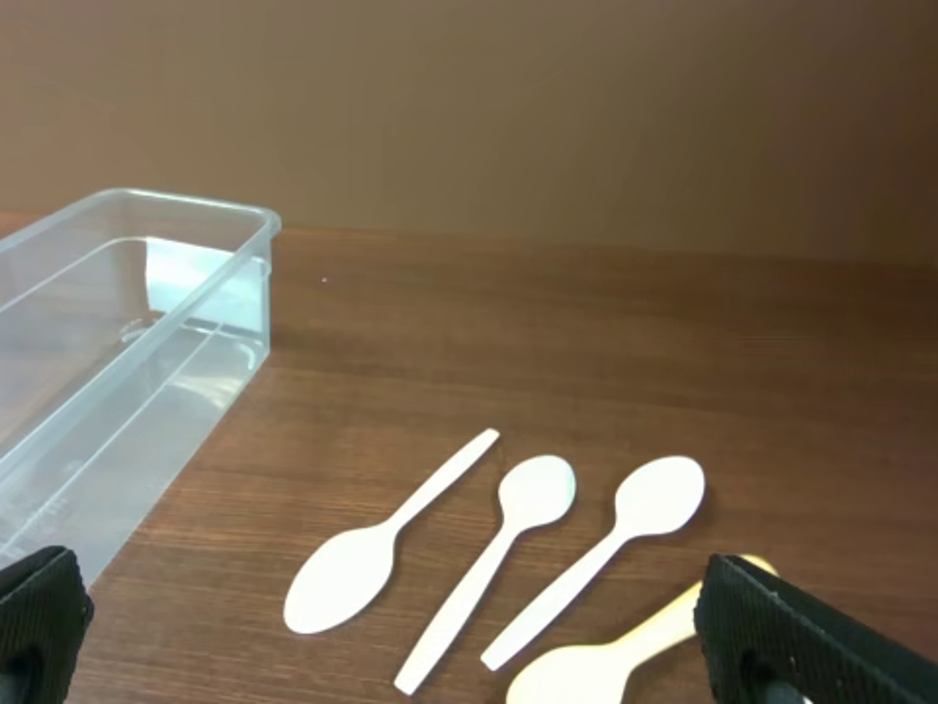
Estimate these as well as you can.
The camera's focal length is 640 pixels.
(1) Should the hand be moved left or right to match up with the white plastic spoon @ <659, 495>?
Solution: I'd say right.
(2) Quick one: depth of the white plastic spoon @ <659, 495>? No need to be exact.
Solution: The depth is 338 mm.
